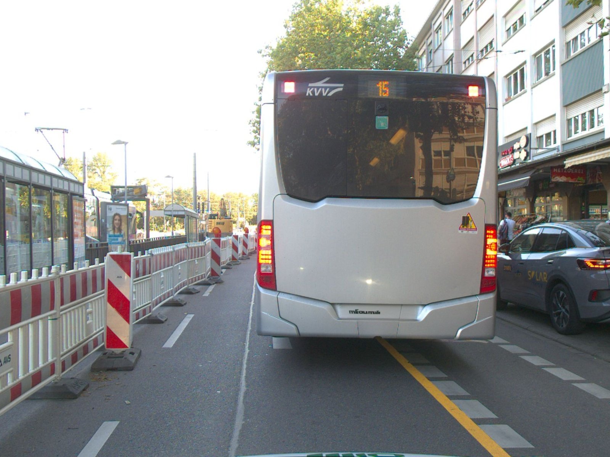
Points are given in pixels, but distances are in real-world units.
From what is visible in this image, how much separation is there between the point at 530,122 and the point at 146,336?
22.1 m

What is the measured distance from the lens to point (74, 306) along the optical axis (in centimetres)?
612

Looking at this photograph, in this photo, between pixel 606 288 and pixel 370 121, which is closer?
pixel 370 121

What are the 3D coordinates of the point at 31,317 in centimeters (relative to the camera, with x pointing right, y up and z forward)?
(-218, -68, 498)

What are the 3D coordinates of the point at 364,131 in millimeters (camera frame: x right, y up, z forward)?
(593, 922, 6141)

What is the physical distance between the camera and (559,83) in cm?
2267

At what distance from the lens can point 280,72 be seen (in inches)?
251

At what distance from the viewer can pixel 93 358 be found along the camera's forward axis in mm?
6962

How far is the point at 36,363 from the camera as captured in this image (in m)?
5.07

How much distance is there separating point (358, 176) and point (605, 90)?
1621cm

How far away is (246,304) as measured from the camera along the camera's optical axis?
12285 mm

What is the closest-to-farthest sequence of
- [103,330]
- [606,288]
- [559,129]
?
1. [103,330]
2. [606,288]
3. [559,129]

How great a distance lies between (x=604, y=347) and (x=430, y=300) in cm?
326

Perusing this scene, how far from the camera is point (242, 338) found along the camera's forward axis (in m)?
8.39

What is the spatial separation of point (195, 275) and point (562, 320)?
8.95m

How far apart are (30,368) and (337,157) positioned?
3298mm

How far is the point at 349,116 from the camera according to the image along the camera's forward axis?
619 centimetres

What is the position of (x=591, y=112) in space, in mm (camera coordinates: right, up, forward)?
(10712, 4156, 22710)

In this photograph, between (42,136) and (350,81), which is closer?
(350,81)

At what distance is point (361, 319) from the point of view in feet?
20.3

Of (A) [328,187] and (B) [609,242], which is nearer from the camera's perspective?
(A) [328,187]

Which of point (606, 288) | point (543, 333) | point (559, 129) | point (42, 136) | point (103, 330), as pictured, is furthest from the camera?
point (42, 136)

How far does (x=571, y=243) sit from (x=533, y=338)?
5.03 feet
